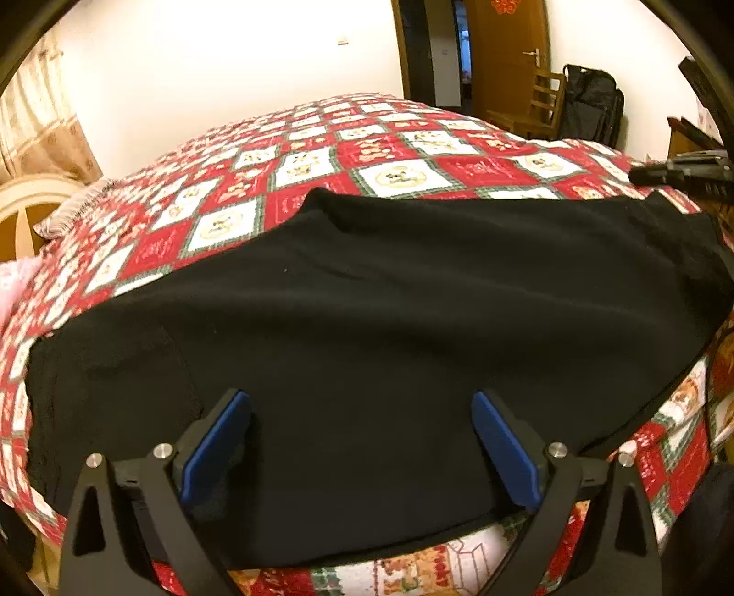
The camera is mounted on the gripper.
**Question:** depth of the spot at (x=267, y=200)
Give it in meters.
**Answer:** 0.260

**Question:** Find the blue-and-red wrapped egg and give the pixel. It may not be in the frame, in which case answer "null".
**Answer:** null

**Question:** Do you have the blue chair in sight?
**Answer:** No.

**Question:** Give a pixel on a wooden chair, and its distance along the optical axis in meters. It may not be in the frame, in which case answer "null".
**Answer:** (x=537, y=110), 1.238 m

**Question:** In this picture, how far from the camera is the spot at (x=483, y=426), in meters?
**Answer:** 0.090

